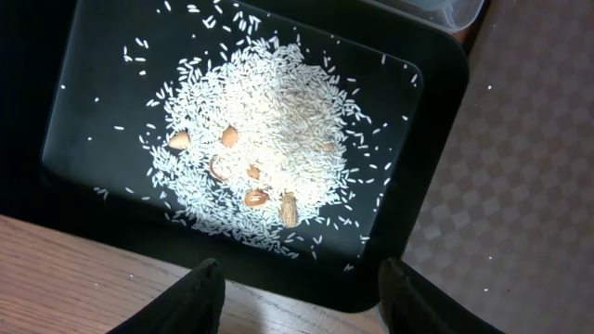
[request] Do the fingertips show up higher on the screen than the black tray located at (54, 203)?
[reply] No
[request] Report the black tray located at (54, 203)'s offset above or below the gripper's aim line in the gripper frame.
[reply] Down: 4.2 centimetres
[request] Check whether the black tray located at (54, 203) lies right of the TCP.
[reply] No
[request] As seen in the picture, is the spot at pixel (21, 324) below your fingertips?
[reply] Yes
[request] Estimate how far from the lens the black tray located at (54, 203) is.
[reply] Around 20.9 centimetres
